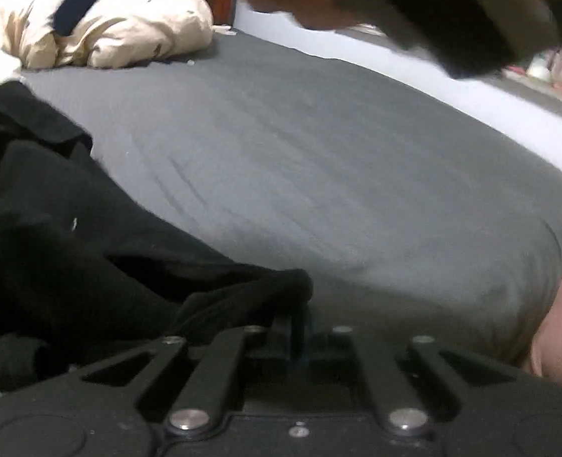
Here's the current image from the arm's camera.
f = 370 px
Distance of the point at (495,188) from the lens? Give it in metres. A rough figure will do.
0.41
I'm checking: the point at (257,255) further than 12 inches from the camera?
no
